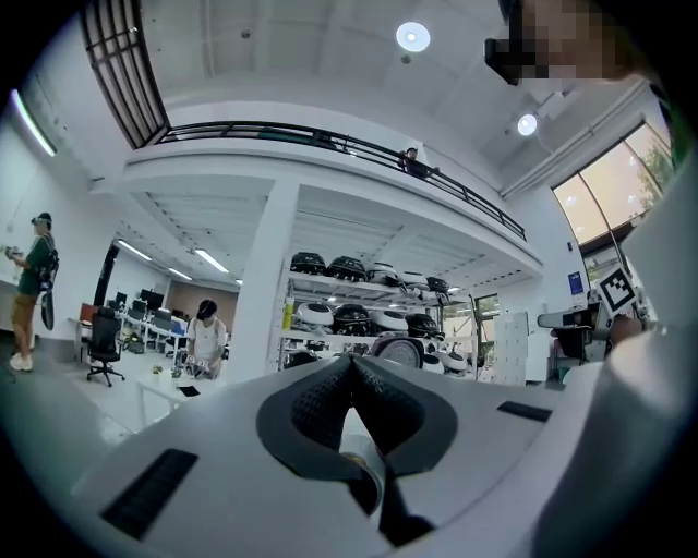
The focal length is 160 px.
Operator: Out of point <417, 181> and point <442, 156>, which one is the farther away?
Robot: point <442, 156>
Operator: Depth estimate for point <465, 169>, please. No need to be exact. Write numbers in words.
Robot: three hundred four centimetres
Operator: How far is point <447, 199> from me, looking through this camera? No need to be exact. Write numbers in words.
Robot: one hundred sixty-seven centimetres
Operator: What's the length of the vector from point <413, 229> to point <465, 169>? No need to be exact. Write numbers in words.
Robot: three hundred five centimetres
